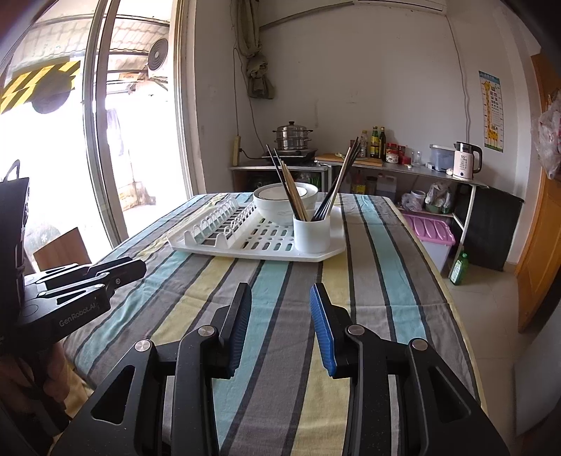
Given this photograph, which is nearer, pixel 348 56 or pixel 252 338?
pixel 252 338

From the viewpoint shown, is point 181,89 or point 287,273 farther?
point 181,89

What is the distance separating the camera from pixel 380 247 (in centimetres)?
40.5

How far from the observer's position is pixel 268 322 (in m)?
0.260

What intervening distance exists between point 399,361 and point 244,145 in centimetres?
178.9

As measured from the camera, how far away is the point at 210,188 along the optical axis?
56.50 inches

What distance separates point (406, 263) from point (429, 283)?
0.211 feet

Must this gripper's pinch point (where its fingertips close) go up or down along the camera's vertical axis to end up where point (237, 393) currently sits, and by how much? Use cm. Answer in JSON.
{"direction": "down", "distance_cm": 12.2}

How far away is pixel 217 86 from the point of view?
1.225 meters

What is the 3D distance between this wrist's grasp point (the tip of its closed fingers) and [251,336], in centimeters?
14.5

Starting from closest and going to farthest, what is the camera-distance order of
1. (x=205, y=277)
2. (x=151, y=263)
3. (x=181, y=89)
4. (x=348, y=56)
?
(x=205, y=277), (x=151, y=263), (x=181, y=89), (x=348, y=56)

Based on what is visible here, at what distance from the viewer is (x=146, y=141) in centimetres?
244.0

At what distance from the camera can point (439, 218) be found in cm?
134.7

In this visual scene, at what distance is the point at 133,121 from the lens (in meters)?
2.172

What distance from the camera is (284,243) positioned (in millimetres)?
430

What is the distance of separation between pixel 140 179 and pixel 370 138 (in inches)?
130.84

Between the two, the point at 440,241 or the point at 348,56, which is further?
the point at 348,56

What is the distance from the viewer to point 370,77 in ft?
4.110

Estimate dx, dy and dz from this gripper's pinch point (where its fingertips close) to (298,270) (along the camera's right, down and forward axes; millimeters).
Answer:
(32, 23, 228)

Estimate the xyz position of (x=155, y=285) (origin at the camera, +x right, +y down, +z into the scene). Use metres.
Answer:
(-0.218, 0.087, 0.330)

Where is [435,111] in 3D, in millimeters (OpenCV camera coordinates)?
(1210, -957, 1130)

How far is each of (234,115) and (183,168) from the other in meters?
0.573

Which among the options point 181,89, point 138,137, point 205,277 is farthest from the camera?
point 138,137

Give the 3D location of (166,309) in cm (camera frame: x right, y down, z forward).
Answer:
(-16.9, 11.1, 27.9)

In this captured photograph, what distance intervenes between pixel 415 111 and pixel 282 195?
4.940 ft

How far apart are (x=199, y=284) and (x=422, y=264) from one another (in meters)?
0.400

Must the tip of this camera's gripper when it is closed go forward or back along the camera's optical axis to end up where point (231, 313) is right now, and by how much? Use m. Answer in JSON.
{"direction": "back", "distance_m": 0.038}
